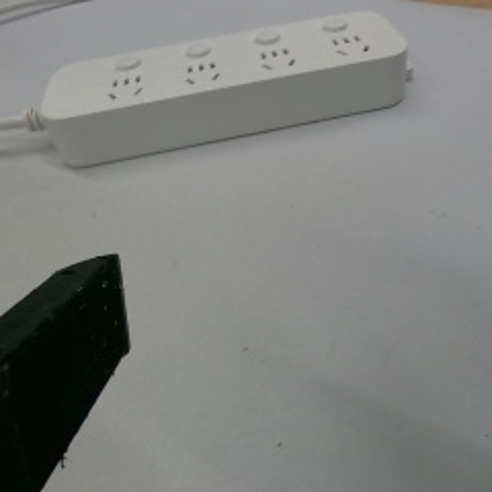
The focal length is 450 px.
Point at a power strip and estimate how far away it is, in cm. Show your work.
Position in the image: (140, 103)
Edges: (45, 121), (407, 52)
Size in the image = √((407 - 45)² + (121 - 52)²) = 369 px
Physical size ≈ 19.2 cm
Depth = focal length · physical size / size in the image = 450 · 19.2 / 369 = 23.4 cm
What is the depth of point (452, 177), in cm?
21.2
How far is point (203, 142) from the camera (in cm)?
24.9
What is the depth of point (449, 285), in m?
0.169
